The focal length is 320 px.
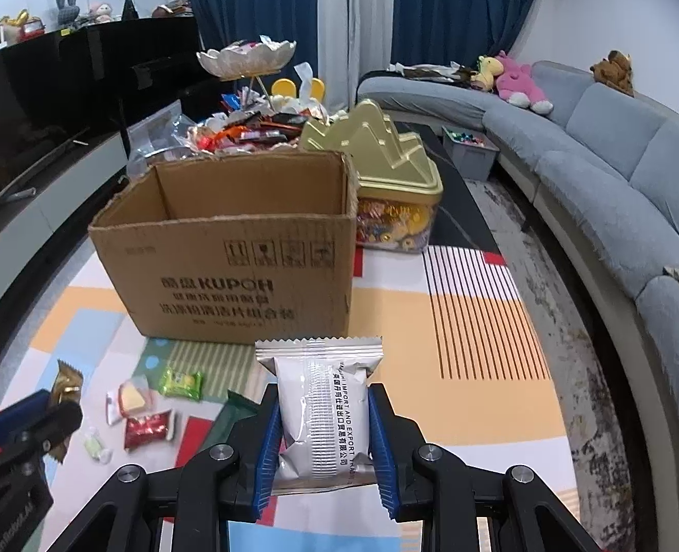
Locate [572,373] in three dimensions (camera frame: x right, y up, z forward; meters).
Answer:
(0.699, -0.265, 0.719)

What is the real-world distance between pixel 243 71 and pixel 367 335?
517 millimetres

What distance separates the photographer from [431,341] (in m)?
0.327

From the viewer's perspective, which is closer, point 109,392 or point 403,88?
point 109,392

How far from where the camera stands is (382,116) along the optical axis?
14.06 inches

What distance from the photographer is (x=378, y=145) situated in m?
0.360

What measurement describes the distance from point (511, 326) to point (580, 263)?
2.518 feet

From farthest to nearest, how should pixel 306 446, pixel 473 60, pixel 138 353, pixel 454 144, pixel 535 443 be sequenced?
pixel 473 60, pixel 454 144, pixel 138 353, pixel 535 443, pixel 306 446

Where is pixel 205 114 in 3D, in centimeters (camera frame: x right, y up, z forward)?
(-93.2, 117.5, 190.9)

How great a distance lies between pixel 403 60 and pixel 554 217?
1898 mm

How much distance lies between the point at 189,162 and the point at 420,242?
31.1 centimetres

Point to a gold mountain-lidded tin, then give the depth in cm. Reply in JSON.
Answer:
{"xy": [386, 194], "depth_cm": 37.4}

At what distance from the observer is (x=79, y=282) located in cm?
38.7

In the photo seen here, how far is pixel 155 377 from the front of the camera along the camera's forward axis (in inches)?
11.01

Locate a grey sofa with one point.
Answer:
(628, 184)

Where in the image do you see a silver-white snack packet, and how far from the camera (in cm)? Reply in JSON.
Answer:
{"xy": [320, 406], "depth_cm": 9.4}

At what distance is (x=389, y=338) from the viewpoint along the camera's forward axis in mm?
329

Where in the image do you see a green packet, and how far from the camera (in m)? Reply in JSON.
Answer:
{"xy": [181, 382], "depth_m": 0.264}

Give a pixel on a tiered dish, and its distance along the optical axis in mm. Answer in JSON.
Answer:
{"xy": [246, 60], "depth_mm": 461}

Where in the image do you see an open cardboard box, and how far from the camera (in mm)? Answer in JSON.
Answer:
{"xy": [228, 251], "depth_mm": 228}

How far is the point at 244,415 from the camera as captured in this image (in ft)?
0.807

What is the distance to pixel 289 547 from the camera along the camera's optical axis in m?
0.173

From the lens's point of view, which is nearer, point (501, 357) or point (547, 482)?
point (547, 482)
